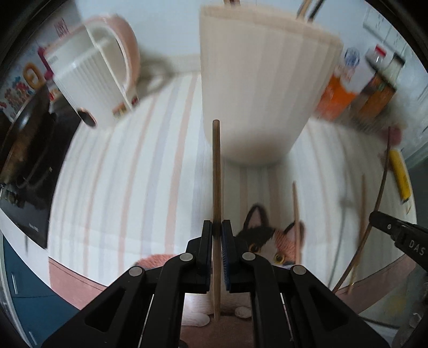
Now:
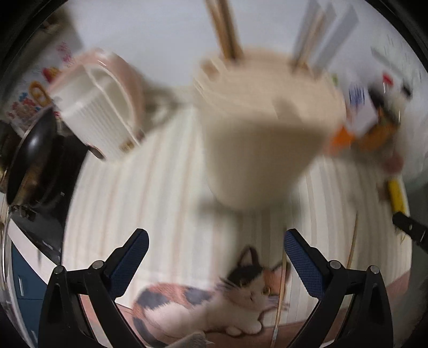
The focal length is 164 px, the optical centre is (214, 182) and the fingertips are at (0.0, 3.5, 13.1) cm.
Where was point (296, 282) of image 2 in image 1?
[312, 247]
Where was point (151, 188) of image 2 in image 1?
[144, 149]
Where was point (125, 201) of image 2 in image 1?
[115, 166]
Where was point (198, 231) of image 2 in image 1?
[196, 190]
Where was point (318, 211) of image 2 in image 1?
[325, 169]
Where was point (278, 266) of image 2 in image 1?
[290, 228]
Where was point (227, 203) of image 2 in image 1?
[229, 156]
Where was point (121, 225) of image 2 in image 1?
[109, 193]
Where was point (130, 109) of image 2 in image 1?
[126, 69]
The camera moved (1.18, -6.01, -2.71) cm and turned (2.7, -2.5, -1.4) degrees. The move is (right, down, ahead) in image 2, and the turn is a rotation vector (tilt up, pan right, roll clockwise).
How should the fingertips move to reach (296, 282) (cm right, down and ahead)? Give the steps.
Match in image 1: (312, 247)
Lens distortion: too large to triangulate
Depth ≈ 21.8 cm
Right of the camera ≈ 14.0 cm
Down from the camera ≈ 17.2 cm
From the fingertips = (right, down, depth) - fingertips = (14.0, 17.2, 21.8) - (0.0, 3.5, 13.1) = (14.0, 13.7, 8.7) cm
Would closing now pinch that exact spot? no
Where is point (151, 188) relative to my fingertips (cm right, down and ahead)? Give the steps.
Match in image 1: (144, 149)
Lens distortion: too large to triangulate
Depth ≈ 30.0 cm
Right of the camera ≈ -12.1 cm
Down from the camera ≈ 1.2 cm
From the fingertips = (right, down, depth) - fingertips = (-12.1, 1.2, 30.0) - (0.0, 3.5, 13.1) = (-12.1, -2.3, 16.9) cm
Would closing now pinch that exact spot? no
